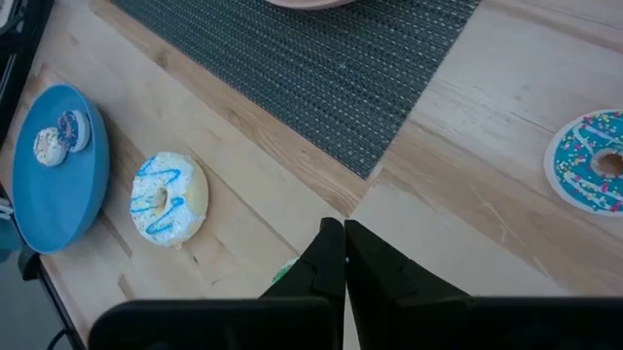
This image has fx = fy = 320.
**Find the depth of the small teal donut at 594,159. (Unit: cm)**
14.6 cm

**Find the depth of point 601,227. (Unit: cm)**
15.4 cm

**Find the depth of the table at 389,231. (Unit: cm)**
20.4 cm

